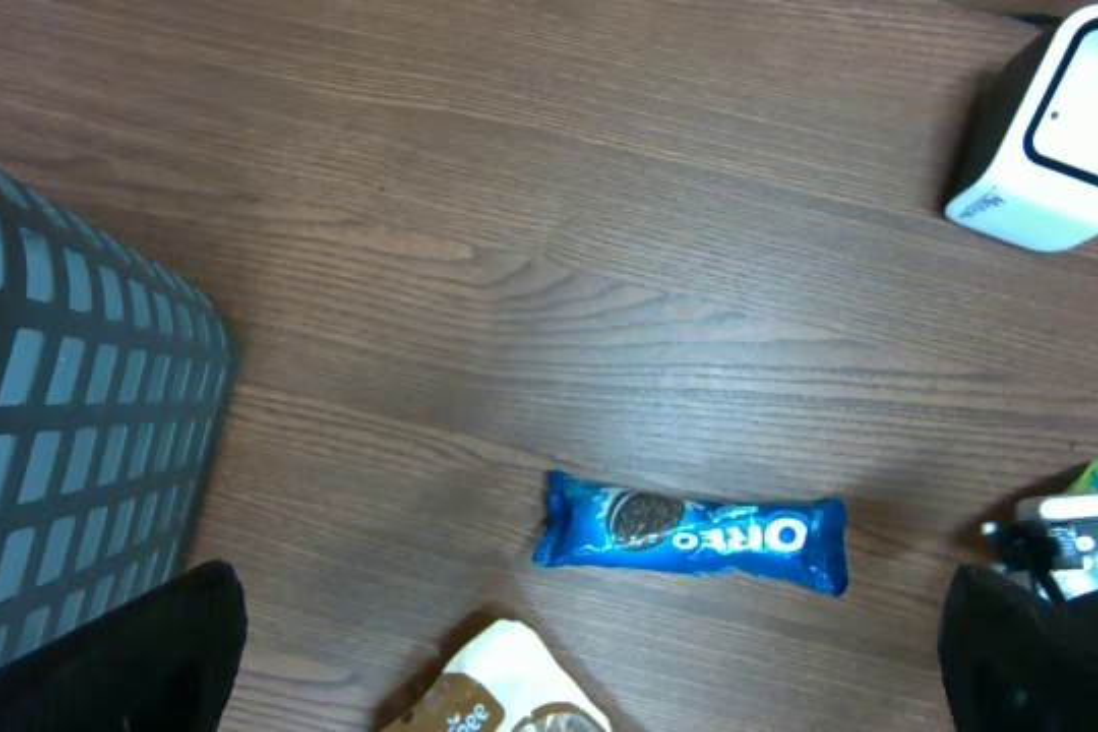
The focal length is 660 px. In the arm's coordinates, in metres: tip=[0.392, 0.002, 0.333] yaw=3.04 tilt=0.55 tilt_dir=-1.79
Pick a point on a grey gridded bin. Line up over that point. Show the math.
Grey gridded bin: at (80, 344)
Going straight down, the gripper lands at: (543, 463)
Gap right in the image ≈ -0.172 m
Gap up in the image ≈ 0.053 m
Image right, in the arm's axes = (cos(yaw), sin(yaw)) = (cos(3.04), sin(3.04)) = (-0.995, 0.101)
Image up, in the arm's axes = (-sin(yaw), cos(yaw)) = (-0.101, -0.995)
Move = gap right × image right + gap up × image up = -0.172 × (-0.995, 0.101) + 0.053 × (-0.101, -0.995) = (0.166, -0.070) m
New position = tip + move = (0.392, 0.002) + (0.166, -0.070) = (0.558, -0.068) m
Length of the move = √(0.166² + (-0.070)²) = 0.180 m
Lined up before the move (within 0.02 m)? 0.180 ≥ 0.02, so no
